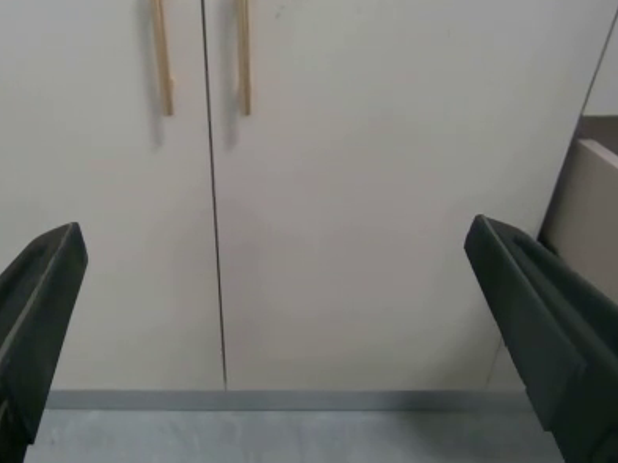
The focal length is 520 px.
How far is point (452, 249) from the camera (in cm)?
64.0
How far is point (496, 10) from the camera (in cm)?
48.4
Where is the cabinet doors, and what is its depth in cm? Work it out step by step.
Pixel: (368, 175)
Edge pixels: (216, 180), (555, 180)
Size in pixels = 555 - 216 = 339 px
Physical size ≈ 38.9 cm
Depth = focal length * physical size / size in pixels = 520 * 38.9 / 339 = 59.7 cm
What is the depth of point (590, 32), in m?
0.494
